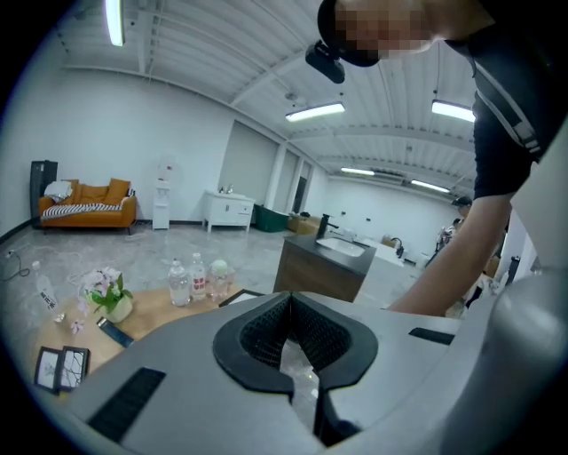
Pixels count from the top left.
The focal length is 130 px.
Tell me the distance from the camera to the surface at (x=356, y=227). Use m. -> about 4.90 meters
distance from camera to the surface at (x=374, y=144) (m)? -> about 2.70 meters
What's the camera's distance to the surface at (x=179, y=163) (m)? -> about 2.03 meters
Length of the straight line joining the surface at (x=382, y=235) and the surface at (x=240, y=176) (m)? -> about 5.08 meters
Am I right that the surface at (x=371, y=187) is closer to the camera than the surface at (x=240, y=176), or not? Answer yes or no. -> no
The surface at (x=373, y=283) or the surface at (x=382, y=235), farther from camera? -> the surface at (x=382, y=235)
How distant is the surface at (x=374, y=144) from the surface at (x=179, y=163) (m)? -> about 4.41 meters
